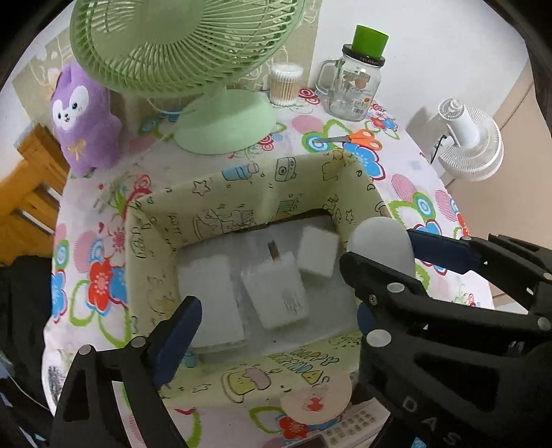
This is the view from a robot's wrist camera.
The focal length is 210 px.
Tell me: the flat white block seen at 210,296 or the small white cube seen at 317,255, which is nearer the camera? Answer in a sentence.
It looks like the flat white block is nearer.
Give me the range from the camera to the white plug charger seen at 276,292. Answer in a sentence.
I'd estimate 182 mm.
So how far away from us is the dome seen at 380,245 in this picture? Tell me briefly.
About 114 mm from the camera.
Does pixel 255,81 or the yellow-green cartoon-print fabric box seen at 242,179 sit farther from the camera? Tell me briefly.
Looks like pixel 255,81.
